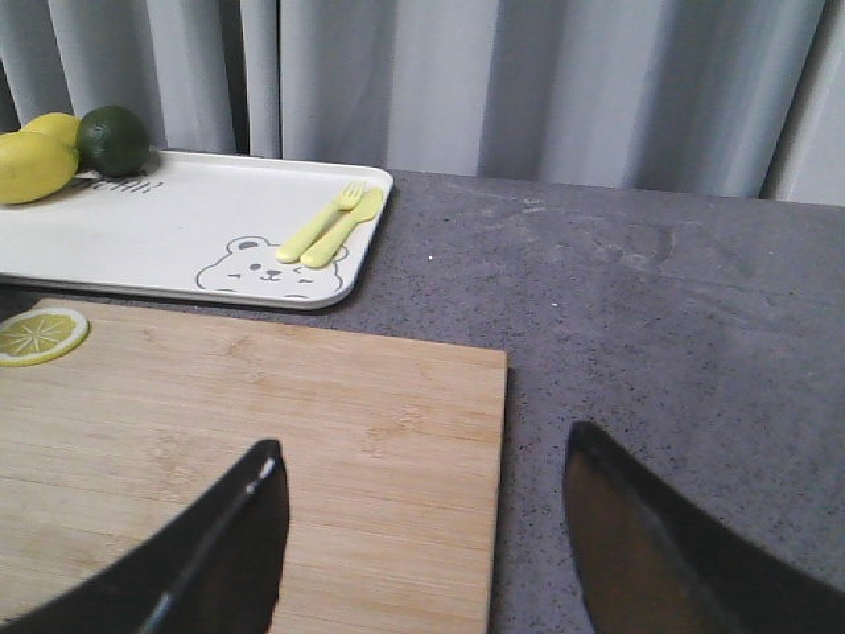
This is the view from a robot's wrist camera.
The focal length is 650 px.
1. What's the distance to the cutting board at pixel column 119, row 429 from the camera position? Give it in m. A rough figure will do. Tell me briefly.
It's 0.35 m away.
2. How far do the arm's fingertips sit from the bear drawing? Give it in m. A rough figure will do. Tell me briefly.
That's about 0.43 m.
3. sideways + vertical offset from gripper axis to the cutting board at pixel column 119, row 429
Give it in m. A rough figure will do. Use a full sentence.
The gripper should go 0.17 m to the left and 0.12 m down.
